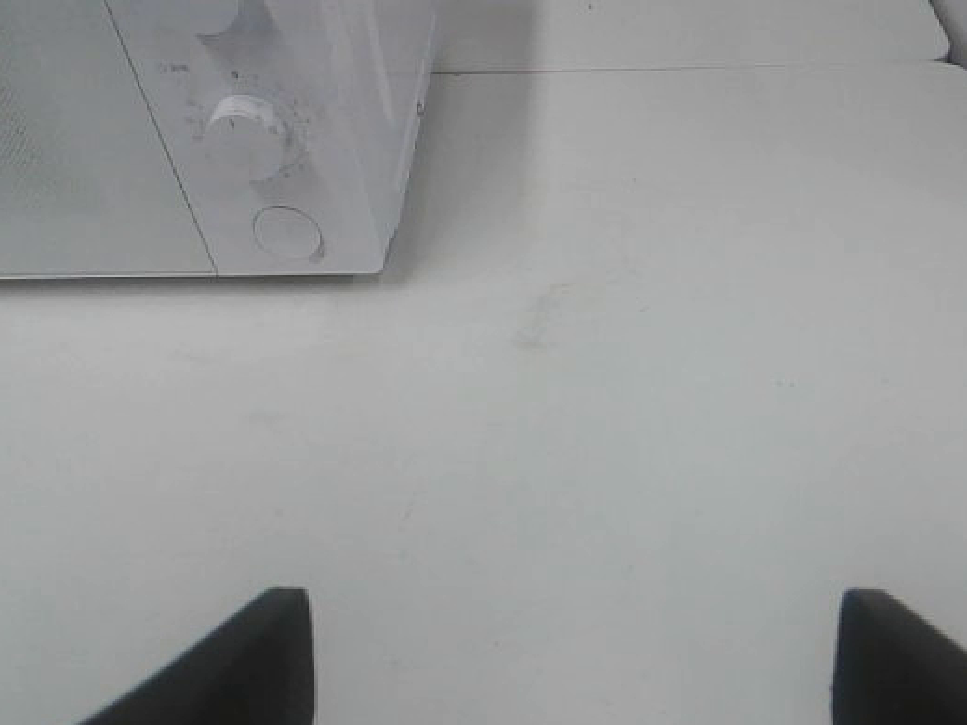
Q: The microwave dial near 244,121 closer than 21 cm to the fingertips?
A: no
